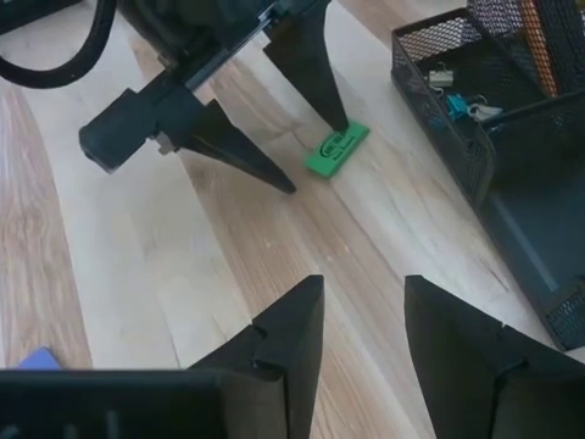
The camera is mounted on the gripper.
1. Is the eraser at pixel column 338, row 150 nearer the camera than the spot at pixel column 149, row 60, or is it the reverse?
eraser at pixel column 338, row 150
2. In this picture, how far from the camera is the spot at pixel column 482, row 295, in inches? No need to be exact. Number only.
8
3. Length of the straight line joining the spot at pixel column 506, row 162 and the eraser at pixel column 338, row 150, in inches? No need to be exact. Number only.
4
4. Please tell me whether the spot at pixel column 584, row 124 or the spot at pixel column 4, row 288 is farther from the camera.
spot at pixel column 4, row 288
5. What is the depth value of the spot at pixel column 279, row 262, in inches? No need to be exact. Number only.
9
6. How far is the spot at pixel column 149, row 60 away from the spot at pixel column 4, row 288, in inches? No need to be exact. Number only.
8
